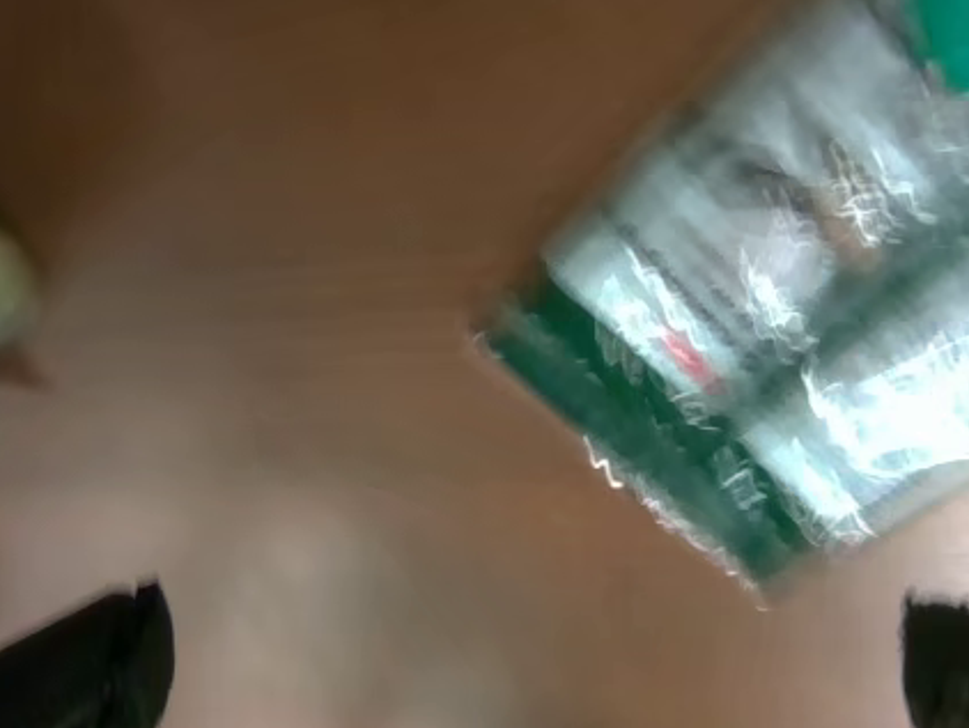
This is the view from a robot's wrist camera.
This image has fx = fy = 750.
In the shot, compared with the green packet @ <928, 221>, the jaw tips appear lower.
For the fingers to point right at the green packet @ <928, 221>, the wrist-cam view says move up.
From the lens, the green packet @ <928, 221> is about 21.0 cm away.
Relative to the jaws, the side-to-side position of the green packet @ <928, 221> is 11.5 cm to the right.
